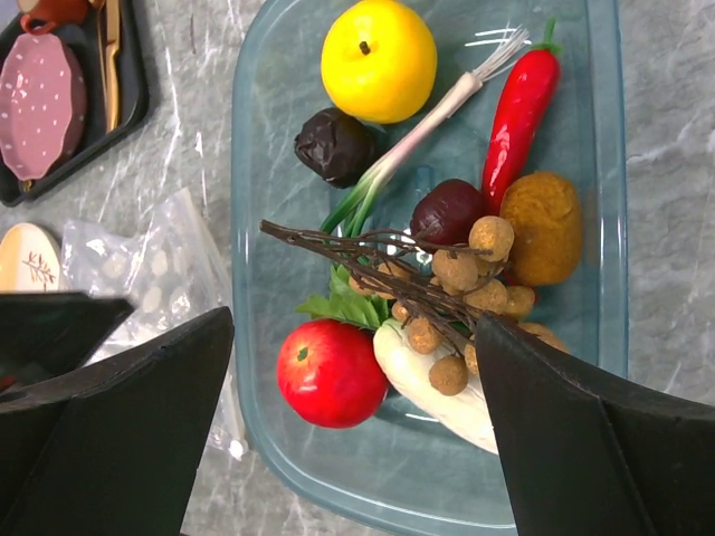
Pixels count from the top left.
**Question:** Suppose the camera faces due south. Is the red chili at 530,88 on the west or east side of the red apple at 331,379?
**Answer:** West

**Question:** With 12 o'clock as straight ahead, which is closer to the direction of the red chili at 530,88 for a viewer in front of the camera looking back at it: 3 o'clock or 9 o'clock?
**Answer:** 9 o'clock

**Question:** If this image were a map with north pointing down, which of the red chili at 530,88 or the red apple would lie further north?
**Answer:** The red apple

